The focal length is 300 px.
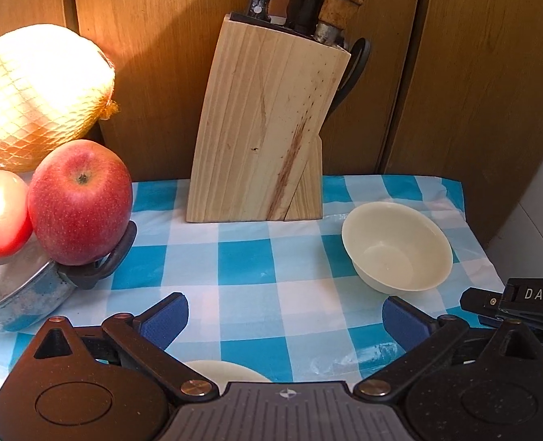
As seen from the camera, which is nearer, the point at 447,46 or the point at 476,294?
the point at 476,294

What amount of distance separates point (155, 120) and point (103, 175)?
0.173m

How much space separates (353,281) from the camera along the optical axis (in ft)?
0.930

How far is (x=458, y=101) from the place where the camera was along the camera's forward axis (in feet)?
1.058

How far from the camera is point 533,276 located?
43.9 centimetres

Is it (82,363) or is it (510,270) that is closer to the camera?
(82,363)

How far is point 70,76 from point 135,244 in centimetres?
18.7

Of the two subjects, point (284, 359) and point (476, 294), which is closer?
point (476, 294)

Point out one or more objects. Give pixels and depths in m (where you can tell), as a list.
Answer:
- pot (13,300)
- apple (80,202): 0.158 m
- knife block (264,126): 0.261 m
- netted melon (33,97)

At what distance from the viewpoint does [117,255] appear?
0.662 feet

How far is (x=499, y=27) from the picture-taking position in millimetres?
237

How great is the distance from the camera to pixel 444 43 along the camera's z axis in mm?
265

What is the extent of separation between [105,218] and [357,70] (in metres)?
0.231

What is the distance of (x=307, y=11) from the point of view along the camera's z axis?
213mm

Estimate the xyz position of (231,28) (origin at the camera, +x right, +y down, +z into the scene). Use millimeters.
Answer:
(-32, -147, 196)

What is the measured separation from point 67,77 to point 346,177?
0.349 m

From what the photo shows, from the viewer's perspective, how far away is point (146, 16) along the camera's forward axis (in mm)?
231

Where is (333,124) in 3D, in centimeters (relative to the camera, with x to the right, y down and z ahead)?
(7.4, -11.8, 35.1)
